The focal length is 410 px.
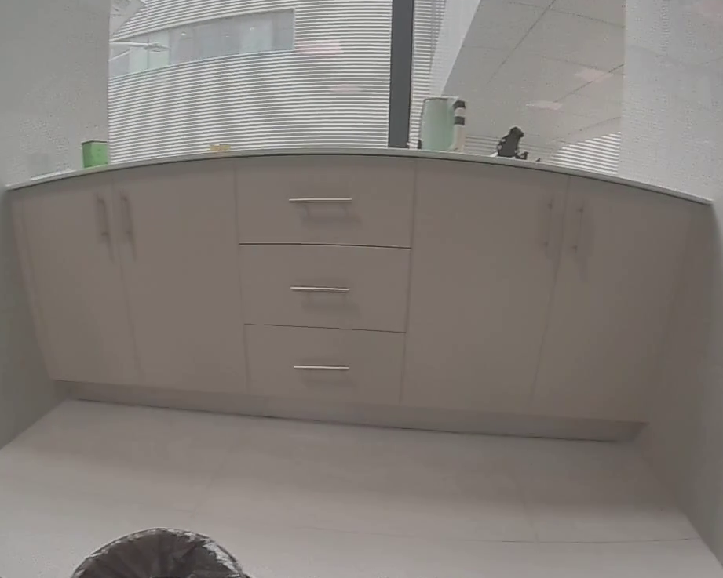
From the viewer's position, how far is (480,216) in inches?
39.19

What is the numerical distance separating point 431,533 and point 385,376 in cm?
45.3

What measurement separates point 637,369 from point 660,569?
56.7 cm

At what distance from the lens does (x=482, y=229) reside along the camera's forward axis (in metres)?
1.002

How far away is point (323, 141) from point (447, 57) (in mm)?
538

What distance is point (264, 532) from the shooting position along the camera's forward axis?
0.756 metres

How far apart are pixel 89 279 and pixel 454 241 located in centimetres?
106.1

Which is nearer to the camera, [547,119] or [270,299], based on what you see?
[270,299]

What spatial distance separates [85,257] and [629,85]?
75.91 inches

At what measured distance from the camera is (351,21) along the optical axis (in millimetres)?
1386

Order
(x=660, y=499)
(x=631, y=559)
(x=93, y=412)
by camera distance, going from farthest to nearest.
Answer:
1. (x=93, y=412)
2. (x=660, y=499)
3. (x=631, y=559)

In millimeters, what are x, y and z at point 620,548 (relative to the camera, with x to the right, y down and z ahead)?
(612, 558, 709)

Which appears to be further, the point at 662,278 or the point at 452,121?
the point at 452,121

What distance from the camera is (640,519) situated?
799 millimetres

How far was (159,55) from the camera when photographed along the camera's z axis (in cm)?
151.7

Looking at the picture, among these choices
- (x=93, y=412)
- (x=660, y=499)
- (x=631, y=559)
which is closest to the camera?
(x=631, y=559)

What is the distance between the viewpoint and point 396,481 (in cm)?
95.3

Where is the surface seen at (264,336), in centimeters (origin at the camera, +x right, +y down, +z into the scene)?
(-27.0, 12.7, 111.4)

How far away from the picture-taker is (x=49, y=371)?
121.1 cm

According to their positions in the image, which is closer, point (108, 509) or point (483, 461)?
point (108, 509)

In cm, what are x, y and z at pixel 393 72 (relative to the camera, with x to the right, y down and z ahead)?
(10.7, -73.1, 134.2)

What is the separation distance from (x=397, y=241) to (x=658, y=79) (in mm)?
1071

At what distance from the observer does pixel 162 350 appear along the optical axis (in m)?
1.155
